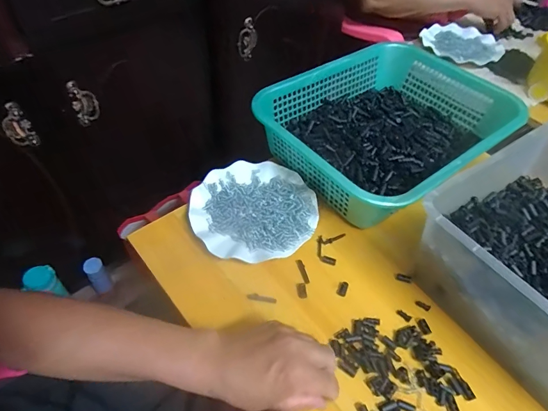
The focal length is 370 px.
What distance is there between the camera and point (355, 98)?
72.6 centimetres

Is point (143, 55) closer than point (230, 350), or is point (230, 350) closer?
point (230, 350)

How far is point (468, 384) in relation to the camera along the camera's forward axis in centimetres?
41.8

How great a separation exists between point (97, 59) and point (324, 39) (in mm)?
572

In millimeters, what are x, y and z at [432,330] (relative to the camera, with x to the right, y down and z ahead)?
(191, 152, 455)

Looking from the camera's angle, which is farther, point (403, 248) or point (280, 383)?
point (403, 248)

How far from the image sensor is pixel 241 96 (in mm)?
865

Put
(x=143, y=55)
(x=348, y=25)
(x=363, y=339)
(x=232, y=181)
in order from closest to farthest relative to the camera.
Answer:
1. (x=363, y=339)
2. (x=232, y=181)
3. (x=143, y=55)
4. (x=348, y=25)

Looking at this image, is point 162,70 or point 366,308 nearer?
point 366,308

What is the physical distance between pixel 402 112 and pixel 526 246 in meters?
0.32

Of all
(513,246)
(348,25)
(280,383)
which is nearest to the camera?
(280,383)

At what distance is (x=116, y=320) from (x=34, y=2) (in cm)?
48.3

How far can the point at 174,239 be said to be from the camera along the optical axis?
20.24 inches

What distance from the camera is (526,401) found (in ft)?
1.36

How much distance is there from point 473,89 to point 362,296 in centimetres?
45.0

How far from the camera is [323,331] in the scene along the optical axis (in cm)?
44.9

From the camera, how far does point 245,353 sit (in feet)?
1.17

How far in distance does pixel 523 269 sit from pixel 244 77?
0.64m

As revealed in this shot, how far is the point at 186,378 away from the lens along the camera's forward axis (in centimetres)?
34.6

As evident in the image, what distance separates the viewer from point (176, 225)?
528 mm

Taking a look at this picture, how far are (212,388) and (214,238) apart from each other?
205 millimetres

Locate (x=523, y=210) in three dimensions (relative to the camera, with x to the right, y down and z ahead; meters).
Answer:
(0.336, 0.007, 0.513)

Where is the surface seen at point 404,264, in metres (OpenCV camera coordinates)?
(0.178, 0.081, 0.510)
